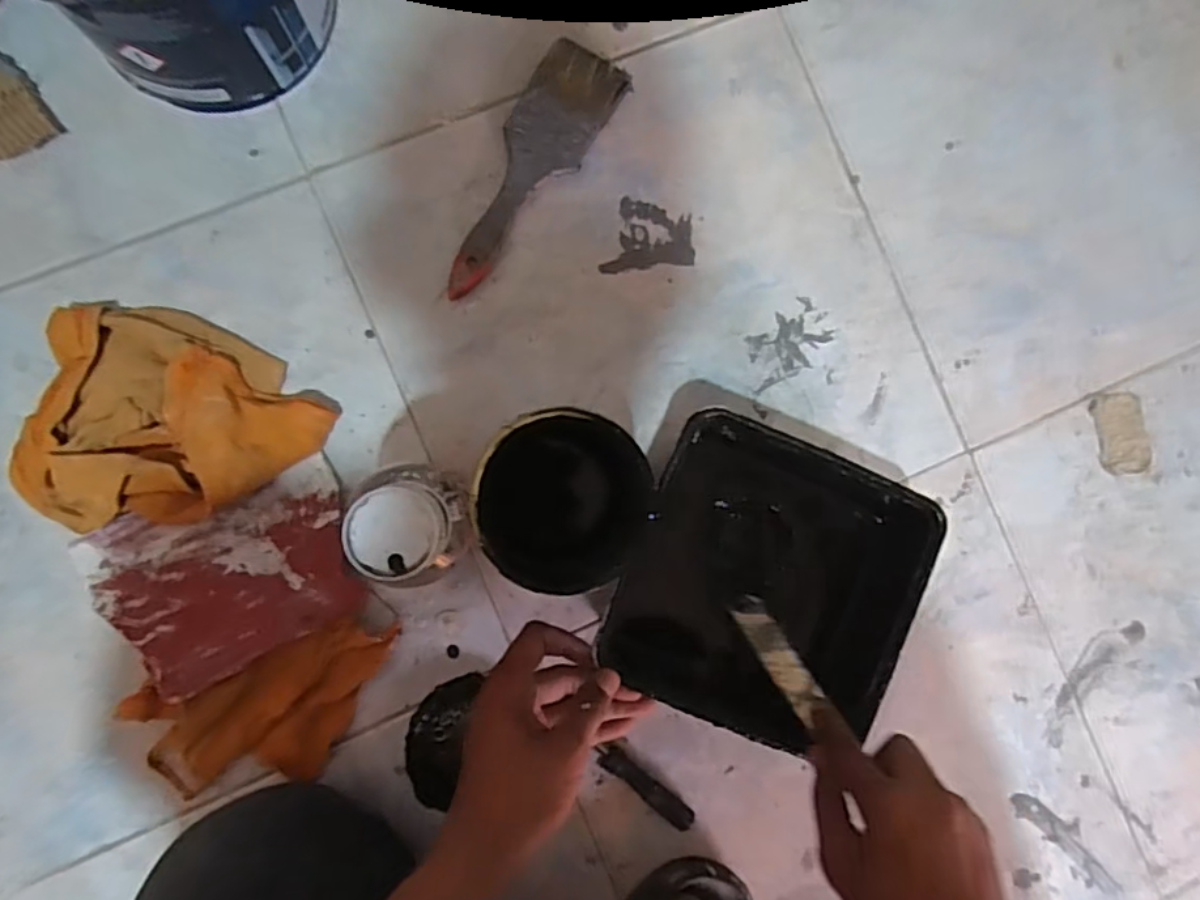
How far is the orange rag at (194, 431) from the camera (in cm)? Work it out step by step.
Edge pixels: (24, 419), (339, 417)
Actual size parallel to the image plane: about 21.9 cm
Size in the image = sqrt((339 - 24)^2 + (419 - 417)^2) = 315 px
Focal length: about 730 px
Depth = focal length * actual size / size in the image = 730 * 21.9 / 315 = 50.8 cm
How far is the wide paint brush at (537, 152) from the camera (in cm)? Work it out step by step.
Edge pixels: (603, 55), (447, 295)
Actual size parallel to the image plane: about 21.6 cm
Size in the image = sqrt((603 - 447)^2 + (295 - 55)^2) = 286 px
Depth = focal length * actual size / size in the image = 730 * 21.6 / 286 = 55.1 cm
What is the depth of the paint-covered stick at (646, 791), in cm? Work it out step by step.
Edge pixels: (598, 746), (692, 825)
Actual size parallel to the image plane: about 9.2 cm
Size in the image = sqrt((692 - 598)^2 + (825 - 746)^2) = 123 px
Depth = focal length * actual size / size in the image = 730 * 9.2 / 123 = 54.6 cm
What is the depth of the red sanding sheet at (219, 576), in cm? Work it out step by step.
Edge pixels: (93, 607), (340, 489)
Actual size parallel to the image plane: about 19.2 cm
Size in the image = sqrt((340 - 93)^2 + (607 - 489)^2) = 274 px
Depth = focal length * actual size / size in the image = 730 * 19.2 / 274 = 51.2 cm
